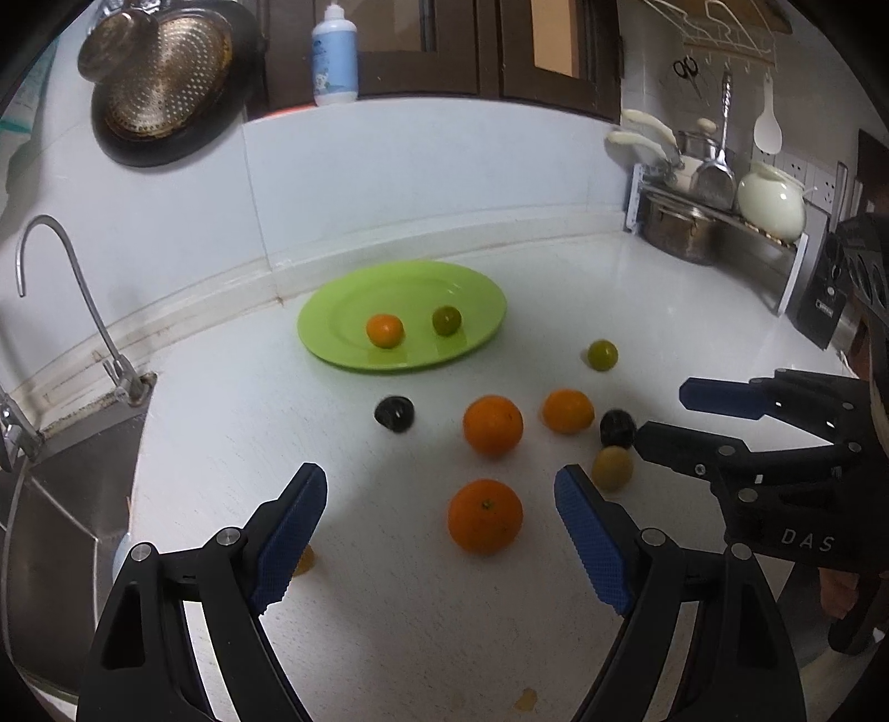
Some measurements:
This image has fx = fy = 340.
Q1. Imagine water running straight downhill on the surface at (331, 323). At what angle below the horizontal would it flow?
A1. 24°

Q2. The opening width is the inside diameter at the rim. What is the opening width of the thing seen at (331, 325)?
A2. 19.4 cm

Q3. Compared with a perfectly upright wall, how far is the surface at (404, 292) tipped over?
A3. 85°

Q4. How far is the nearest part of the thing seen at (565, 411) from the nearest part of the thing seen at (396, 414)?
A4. 9.1 cm

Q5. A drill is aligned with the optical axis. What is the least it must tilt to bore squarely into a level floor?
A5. 52°

